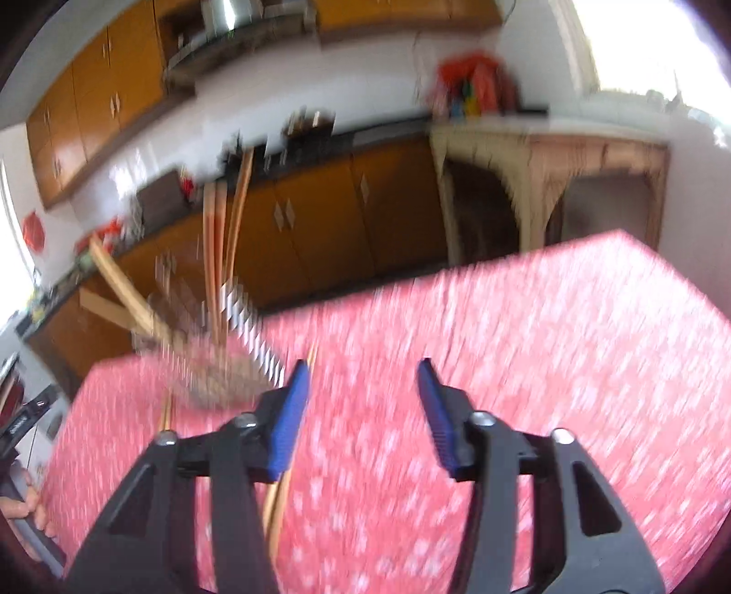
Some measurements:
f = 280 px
The surface at x=135, y=211 is at a depth of 152 cm.
Going straight from the surface at x=362, y=190 to the surface at x=156, y=129 covers 161 cm.
Of the surface at x=186, y=253 and the surface at x=454, y=135, the camera is farther from the surface at x=186, y=253.
The distance from the surface at x=242, y=323 to the surface at x=175, y=439 is 19 cm.
